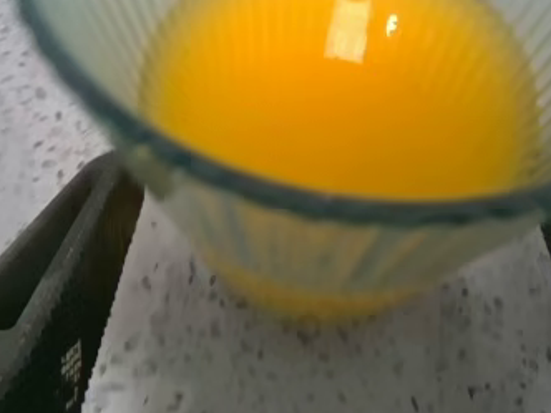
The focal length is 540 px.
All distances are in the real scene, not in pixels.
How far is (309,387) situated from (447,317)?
43 mm

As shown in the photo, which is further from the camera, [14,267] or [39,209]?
[39,209]

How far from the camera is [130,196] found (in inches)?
4.54

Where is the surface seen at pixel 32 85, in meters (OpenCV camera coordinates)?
(-0.078, -0.039, 0.176)

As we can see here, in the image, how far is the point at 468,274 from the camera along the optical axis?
153 mm

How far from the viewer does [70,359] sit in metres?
0.09

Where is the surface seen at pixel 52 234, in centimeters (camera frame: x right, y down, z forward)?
(-3.8, 0.5, 9.4)

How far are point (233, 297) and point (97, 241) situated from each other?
0.06m

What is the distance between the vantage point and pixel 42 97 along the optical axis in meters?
0.17

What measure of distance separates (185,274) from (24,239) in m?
0.07

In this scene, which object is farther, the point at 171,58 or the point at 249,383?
the point at 249,383

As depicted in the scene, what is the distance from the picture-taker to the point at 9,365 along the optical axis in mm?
72

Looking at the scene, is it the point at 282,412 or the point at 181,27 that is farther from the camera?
the point at 282,412

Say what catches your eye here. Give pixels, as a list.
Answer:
- liquid (337, 73)
- cup (263, 206)

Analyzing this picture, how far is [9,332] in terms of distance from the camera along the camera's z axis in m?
0.08

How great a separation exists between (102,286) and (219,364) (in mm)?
55

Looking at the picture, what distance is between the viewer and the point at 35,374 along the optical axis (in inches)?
2.99

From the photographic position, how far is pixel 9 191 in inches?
6.38
